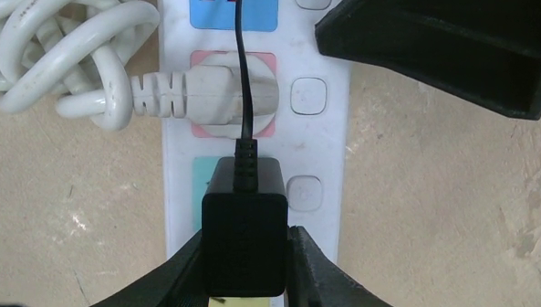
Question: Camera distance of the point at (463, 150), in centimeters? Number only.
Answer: 21.4

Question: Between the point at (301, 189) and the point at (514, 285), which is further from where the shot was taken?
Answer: point at (514, 285)

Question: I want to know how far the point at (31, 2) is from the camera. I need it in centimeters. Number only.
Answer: 11.3

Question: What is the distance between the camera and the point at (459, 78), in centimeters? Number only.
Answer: 12.6

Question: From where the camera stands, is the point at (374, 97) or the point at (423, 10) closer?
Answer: point at (423, 10)

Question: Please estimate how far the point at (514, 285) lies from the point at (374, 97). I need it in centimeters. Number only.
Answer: 15.6

